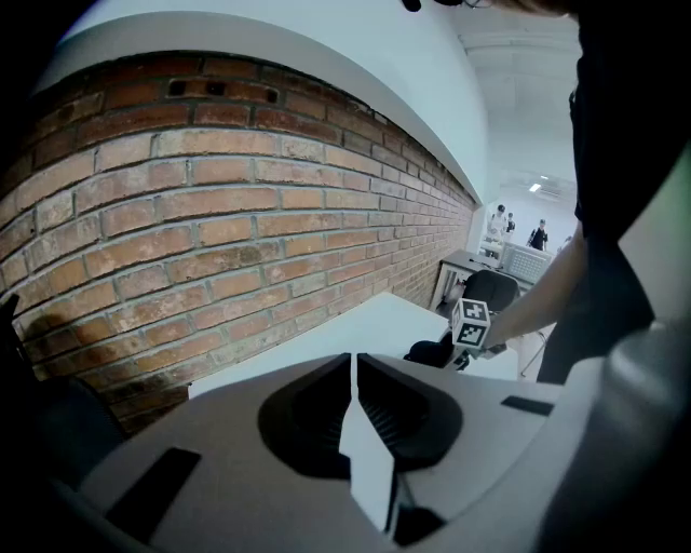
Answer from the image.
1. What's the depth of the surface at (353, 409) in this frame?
The distance from the camera to the surface at (353, 409) is 29.2 cm.
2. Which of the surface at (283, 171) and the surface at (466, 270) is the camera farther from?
Given the surface at (283, 171) and the surface at (466, 270), the farther one from the lens is the surface at (466, 270).
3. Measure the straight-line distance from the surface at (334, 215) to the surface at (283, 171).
Taking depth into account, the surface at (334, 215) and the surface at (283, 171) are 18.1 cm apart.
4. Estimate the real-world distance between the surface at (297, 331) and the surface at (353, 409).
The 3D distance between the surface at (297, 331) and the surface at (353, 409) comes to 27.8 cm.
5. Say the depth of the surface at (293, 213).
In camera coordinates, the surface at (293, 213) has a depth of 36.5 cm.
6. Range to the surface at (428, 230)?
The camera is separated from the surface at (428, 230) by 95.4 cm.
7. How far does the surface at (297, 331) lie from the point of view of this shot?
Relative to the camera, the surface at (297, 331) sits at a depth of 48.2 cm.
